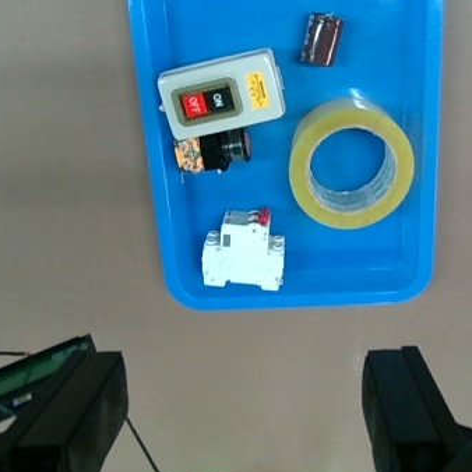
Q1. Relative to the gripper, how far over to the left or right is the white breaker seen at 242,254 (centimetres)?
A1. left: 2.6

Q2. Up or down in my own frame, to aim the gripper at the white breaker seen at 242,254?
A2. down

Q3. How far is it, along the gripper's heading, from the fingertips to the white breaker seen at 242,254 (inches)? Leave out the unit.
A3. 13.7

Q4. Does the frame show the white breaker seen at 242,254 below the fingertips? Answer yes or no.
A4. no

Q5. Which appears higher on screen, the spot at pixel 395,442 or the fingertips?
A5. the fingertips

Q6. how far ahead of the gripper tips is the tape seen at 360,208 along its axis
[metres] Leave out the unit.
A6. 0.329

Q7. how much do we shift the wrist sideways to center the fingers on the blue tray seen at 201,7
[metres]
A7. left: 0.059

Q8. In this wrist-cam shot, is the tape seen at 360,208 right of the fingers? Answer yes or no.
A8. yes

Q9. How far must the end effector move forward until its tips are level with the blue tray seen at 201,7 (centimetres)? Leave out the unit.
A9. 32.8

